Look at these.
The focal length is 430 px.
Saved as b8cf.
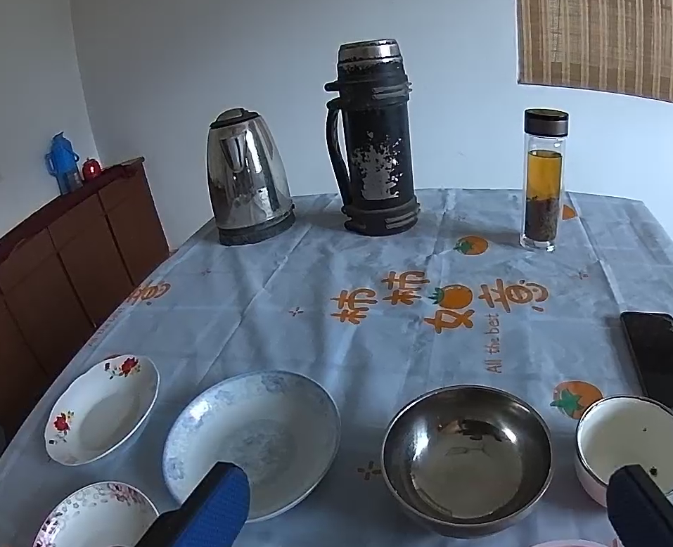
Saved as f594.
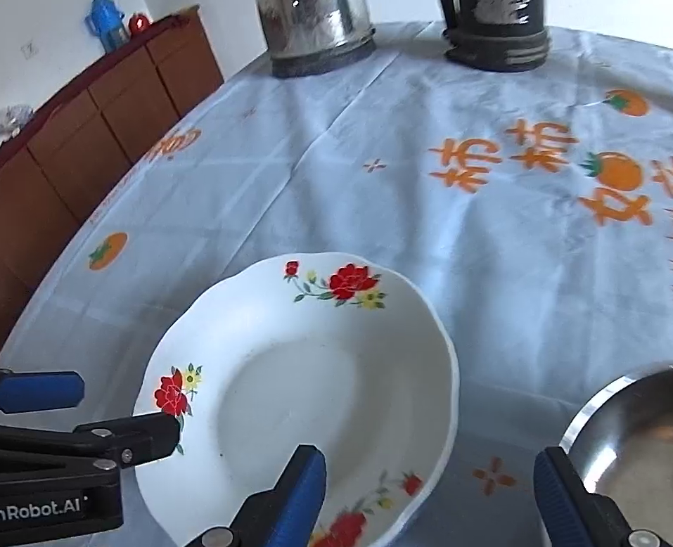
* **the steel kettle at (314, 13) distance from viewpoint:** 20.8 inches
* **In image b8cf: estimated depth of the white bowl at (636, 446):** 11.4 inches
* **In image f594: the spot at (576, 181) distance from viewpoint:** 12.0 inches
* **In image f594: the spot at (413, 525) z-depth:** 7.1 inches
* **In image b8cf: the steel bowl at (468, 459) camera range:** 12.0 inches
